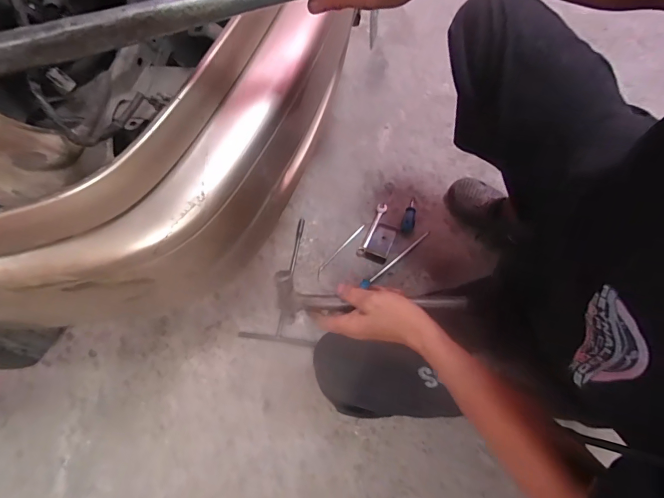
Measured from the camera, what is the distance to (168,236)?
39.7 cm

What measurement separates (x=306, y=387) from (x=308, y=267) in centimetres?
26.0

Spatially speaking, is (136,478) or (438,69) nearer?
(136,478)

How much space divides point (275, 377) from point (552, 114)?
695 millimetres

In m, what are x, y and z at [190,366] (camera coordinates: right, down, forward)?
(-0.311, 0.257, 0.842)

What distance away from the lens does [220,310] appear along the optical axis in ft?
2.92

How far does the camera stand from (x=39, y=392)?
0.85m

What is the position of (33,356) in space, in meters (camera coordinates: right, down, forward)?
(-0.553, 0.199, 0.709)

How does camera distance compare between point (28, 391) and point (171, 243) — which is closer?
point (171, 243)

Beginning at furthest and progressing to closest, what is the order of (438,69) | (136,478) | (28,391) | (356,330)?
(438,69) → (28,391) → (136,478) → (356,330)

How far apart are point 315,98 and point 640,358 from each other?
785 mm

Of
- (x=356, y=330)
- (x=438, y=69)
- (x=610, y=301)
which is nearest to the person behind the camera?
(x=610, y=301)

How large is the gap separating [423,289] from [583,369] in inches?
21.05

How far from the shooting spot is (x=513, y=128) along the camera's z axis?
0.58m

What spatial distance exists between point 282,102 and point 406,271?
1.663 feet

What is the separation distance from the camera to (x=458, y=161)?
0.98 metres

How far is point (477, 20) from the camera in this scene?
1.741 feet

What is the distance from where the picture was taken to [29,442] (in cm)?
80.3

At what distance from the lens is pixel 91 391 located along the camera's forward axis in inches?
32.69

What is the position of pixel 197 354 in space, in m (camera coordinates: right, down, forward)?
(-0.301, 0.235, 0.857)

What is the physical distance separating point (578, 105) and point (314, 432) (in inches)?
28.58

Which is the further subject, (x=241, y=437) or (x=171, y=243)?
(x=241, y=437)

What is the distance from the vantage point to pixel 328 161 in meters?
1.00
